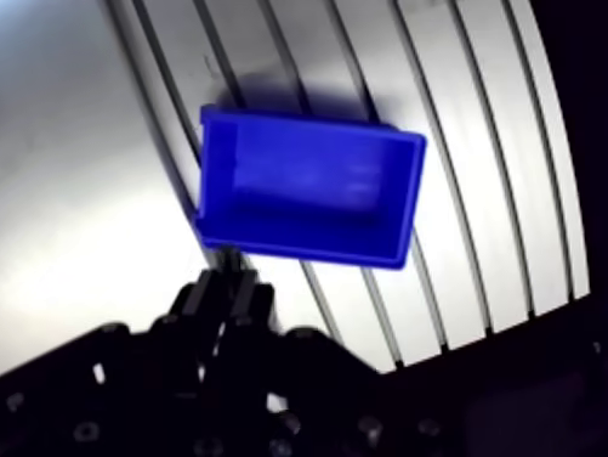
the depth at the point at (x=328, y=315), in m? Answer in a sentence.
Judging by eye, the point at (x=328, y=315) is 0.446 meters from the camera.
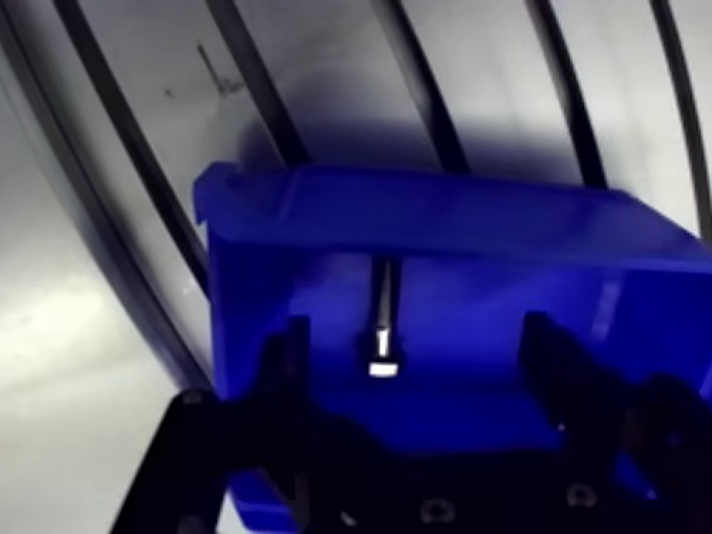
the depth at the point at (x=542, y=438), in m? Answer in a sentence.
Judging by eye, the point at (x=542, y=438) is 0.196 meters from the camera.
